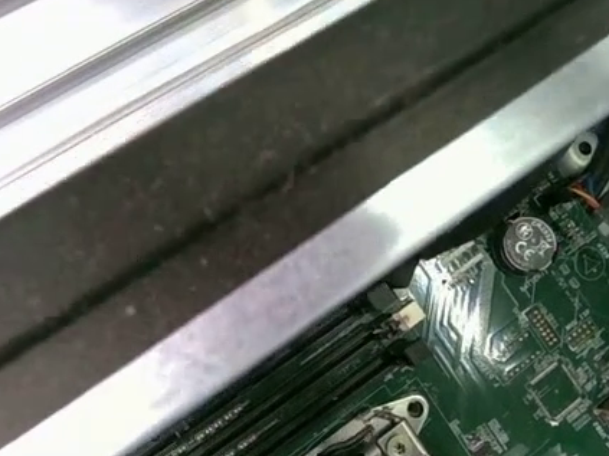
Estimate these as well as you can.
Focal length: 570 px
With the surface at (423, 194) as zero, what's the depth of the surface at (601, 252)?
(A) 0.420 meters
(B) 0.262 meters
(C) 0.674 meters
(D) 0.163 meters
(D)

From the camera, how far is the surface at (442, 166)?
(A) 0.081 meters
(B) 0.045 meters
(B)

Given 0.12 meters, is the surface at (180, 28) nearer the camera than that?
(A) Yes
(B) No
(B)

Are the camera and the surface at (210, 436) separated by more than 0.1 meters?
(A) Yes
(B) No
(A)

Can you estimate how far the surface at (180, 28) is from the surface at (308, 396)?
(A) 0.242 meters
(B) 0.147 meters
(B)

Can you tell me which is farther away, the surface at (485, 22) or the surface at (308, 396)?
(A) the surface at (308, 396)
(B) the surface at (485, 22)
(A)

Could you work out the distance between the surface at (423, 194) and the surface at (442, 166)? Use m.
0.003 meters

